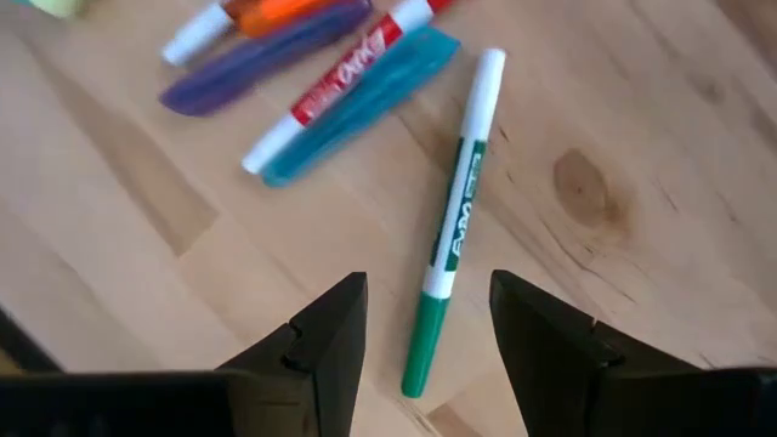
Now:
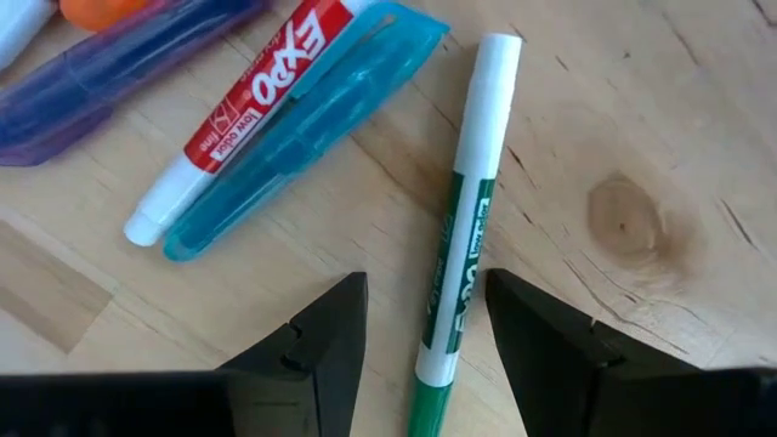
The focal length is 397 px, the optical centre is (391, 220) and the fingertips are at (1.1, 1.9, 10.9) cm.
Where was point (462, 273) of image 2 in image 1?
[459, 208]
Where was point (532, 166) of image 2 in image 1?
[514, 141]
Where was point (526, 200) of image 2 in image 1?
[509, 165]
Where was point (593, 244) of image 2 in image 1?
[557, 202]
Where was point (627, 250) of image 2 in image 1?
[583, 210]
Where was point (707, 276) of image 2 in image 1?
[646, 236]
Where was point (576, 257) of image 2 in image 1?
[545, 211]
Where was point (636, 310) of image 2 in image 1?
[593, 260]
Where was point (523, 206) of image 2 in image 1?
[507, 169]
